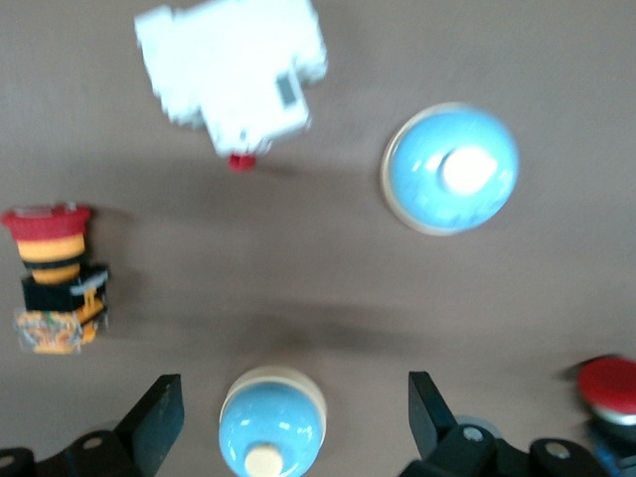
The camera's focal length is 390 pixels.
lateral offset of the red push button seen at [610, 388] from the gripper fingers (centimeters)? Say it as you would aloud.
Sixteen centimetres right.
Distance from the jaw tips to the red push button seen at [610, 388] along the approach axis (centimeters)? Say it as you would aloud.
Three centimetres.
